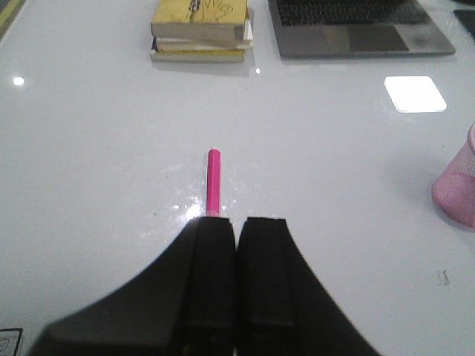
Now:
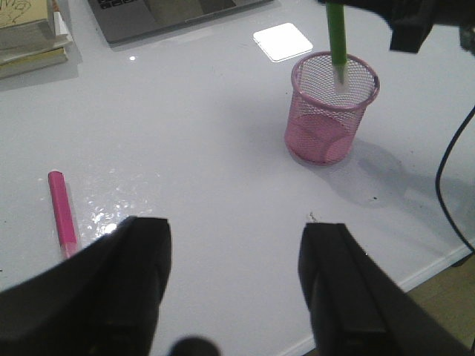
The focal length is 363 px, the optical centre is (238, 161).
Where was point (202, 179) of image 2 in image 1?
[338, 199]
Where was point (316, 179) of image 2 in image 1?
[456, 240]
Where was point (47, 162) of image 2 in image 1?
[208, 139]
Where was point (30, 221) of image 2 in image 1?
[185, 183]
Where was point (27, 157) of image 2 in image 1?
[194, 131]
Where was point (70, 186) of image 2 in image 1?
[222, 166]
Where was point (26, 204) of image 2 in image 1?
[185, 168]
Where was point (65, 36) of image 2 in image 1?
[249, 41]
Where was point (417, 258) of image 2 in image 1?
out of view
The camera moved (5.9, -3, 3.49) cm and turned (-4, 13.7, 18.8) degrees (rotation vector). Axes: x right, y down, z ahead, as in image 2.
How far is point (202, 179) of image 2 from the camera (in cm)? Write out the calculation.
Match in image 1: (338, 199)
Lens distortion: small
With the camera's turn undone = (338, 199) rotated by (4, -13.7, -18.8) degrees = (253, 154)
Parallax in x = 253 - 202 = 51 px
Pixels from centre = 253 - 238 = 15 px
Depth = (focal length * move right - pixels from centre * move ahead) / parallax = (363 * 5.9 - 15 * 3.49) / 51 = (2141.7 - 52.35) / 51 = 2089.35 / 51 = 41.0 cm
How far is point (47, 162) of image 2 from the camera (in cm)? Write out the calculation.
Match in image 1: (208, 139)
Lens distortion: small
With the camera's turn undone = (208, 139) rotated by (4, -13.7, -18.8) degrees = (108, 138)
Parallax in x = 108 - 47 = 61 px
Pixels from centre = 108 - 238 = -130 px
Depth = (focal length * move right - pixels from centre * move ahead) / parallax = (363 * 5.9 - (-130) * 3.49) / 61 = (2141.7 - (-453.7)) / 61 = 2595.4 / 61 = 42.5 cm
